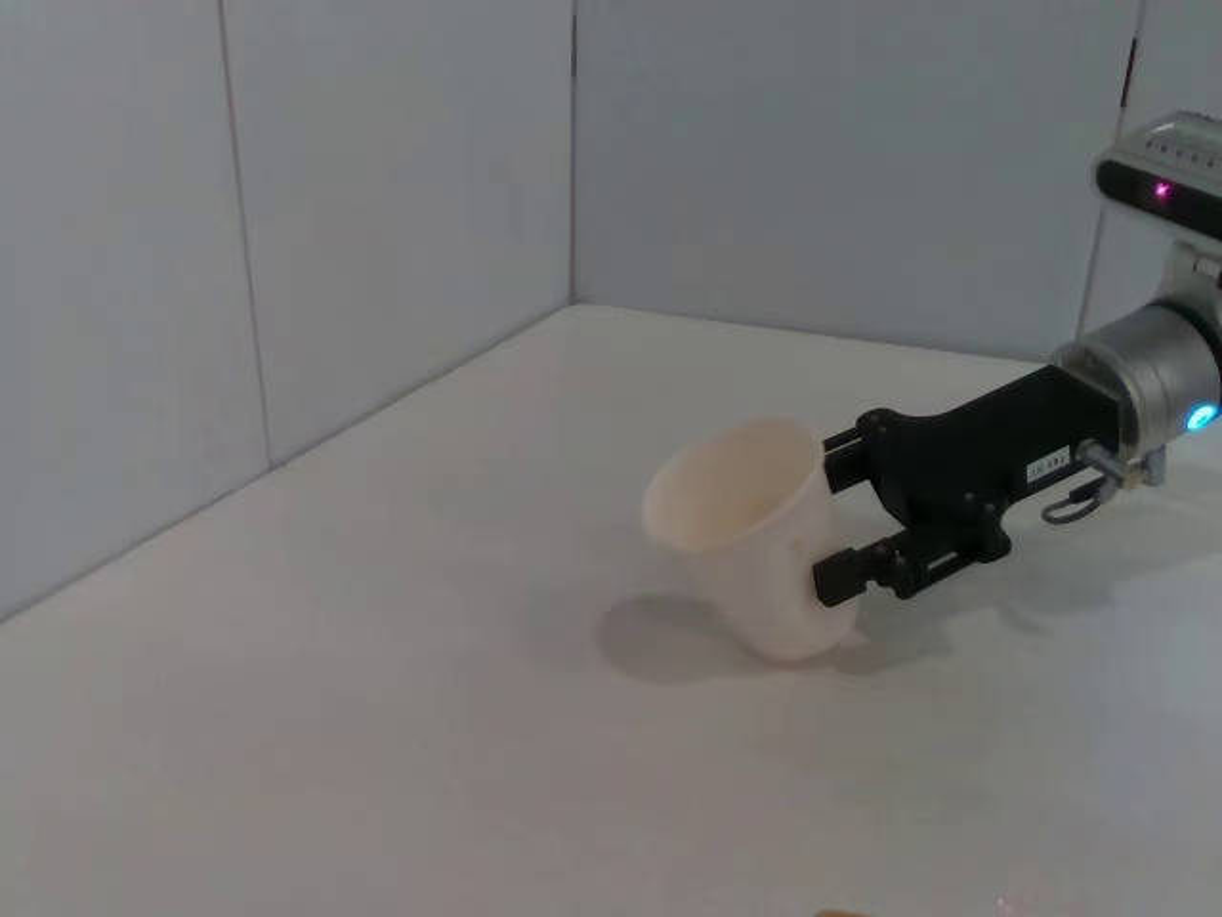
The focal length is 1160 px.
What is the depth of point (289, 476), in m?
0.63
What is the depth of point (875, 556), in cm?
44.7
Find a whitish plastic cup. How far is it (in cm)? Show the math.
Location: (739, 505)
Edges: (722, 436), (771, 660)
Size in pixels = sqrt((771 - 722)^2 + (660 - 436)^2) = 229 px
Actual size: about 9.4 cm
Distance from the camera = focal length * actual size / size in pixels = 1160 * 9.4 / 229 = 47.6 cm
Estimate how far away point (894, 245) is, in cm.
82.7
